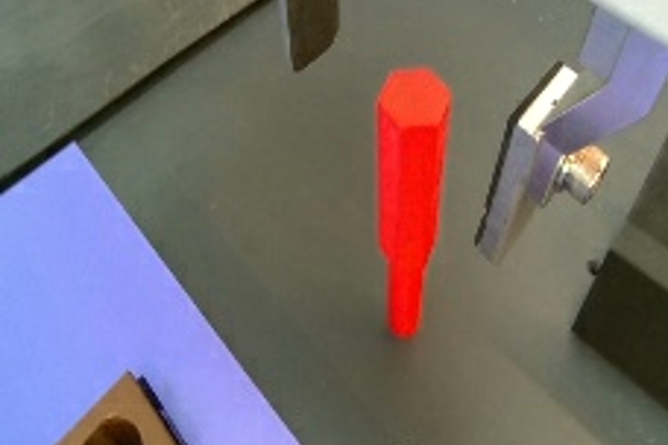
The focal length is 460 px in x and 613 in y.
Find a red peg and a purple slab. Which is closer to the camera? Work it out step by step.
Red peg: at (411, 106), depth ≈ 13.6 cm
Purple slab: at (83, 300), depth ≈ 16.1 cm
Depths: 13.6 < 16.1
Answer: red peg
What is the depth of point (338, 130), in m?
0.279
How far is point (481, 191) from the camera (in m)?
0.252
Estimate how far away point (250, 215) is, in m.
0.248
